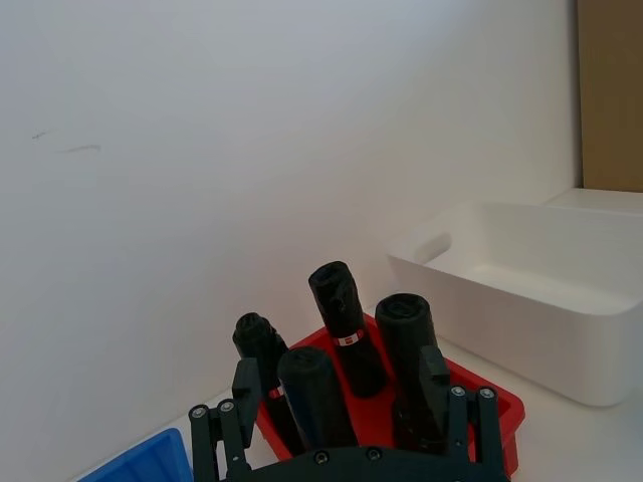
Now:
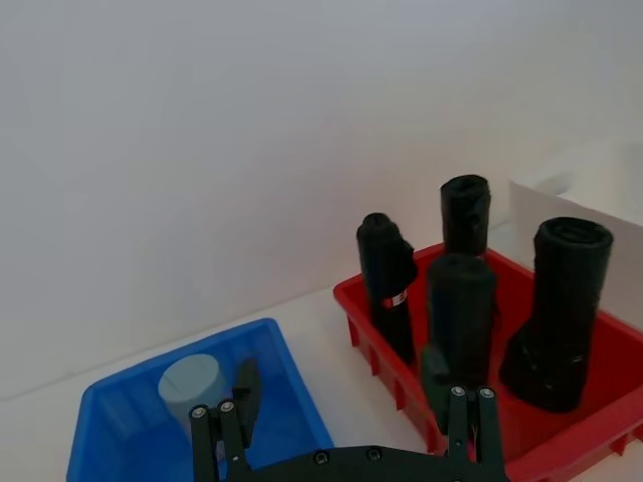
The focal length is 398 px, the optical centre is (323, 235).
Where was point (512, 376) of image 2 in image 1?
[400, 440]
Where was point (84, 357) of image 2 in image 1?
out of view
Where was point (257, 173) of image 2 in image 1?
[153, 287]
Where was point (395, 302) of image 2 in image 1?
[280, 392]
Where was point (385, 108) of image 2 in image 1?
[266, 208]
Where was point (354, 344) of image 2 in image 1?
[266, 436]
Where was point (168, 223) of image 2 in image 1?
[68, 351]
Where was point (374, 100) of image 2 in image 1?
[254, 204]
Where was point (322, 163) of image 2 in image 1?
[215, 266]
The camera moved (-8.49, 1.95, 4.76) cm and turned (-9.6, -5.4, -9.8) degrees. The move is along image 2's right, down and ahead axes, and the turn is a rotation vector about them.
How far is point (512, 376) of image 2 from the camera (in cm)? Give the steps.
Match in image 1: (400, 440)
Lens distortion: small
Without the rotation = (400, 440) rotated by (9.6, 5.4, 9.8) degrees = (404, 377)
Shift in x = 404 − 512 = -108 px
Pixels from centre = 404 − 323 = 81 px
Depth = (focal length × move right − pixels from centre × move ahead) / shift = (398 × (-8.49) − 81 × 4.76) / (-108) = (-3379.02 − 385.56) / (-108) = -3764.58 / (-108) = 34.9 cm
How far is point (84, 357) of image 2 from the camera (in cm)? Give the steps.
Match in image 1: out of view, so can't triangulate
Depth ≈ 44.7 cm
